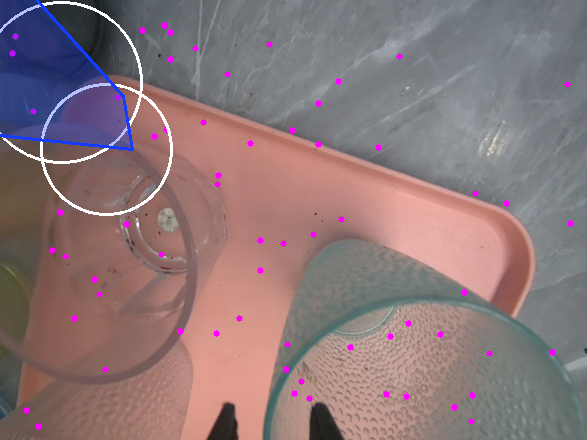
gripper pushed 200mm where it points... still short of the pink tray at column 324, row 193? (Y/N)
N

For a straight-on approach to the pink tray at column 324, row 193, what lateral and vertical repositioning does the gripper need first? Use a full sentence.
Pointing the fingers straight at the pink tray at column 324, row 193 calls for a shift of 28mm right and 25mm up.

